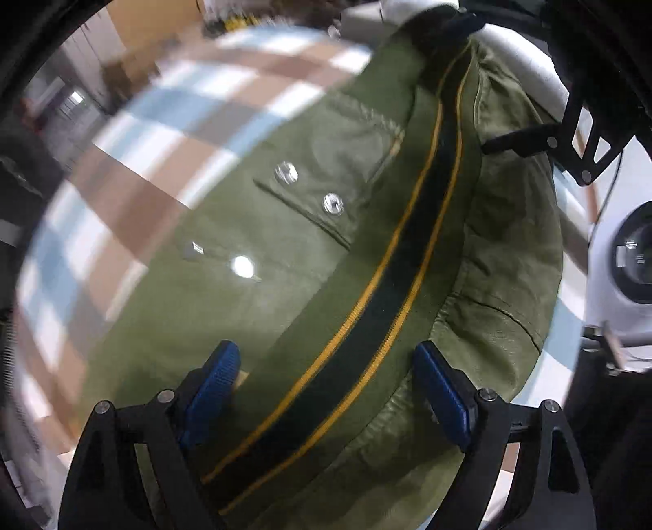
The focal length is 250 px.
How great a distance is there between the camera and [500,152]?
146mm

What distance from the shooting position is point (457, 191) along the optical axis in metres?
0.156

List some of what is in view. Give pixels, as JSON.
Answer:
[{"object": "white pillow", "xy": [529, 69]}, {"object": "olive green jacket", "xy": [285, 244]}]

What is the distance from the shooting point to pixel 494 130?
0.152 meters

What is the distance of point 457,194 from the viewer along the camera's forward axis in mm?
155

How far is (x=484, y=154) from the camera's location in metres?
0.157

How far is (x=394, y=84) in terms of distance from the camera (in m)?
0.177

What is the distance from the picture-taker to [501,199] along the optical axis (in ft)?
0.466

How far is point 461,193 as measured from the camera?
15.6cm
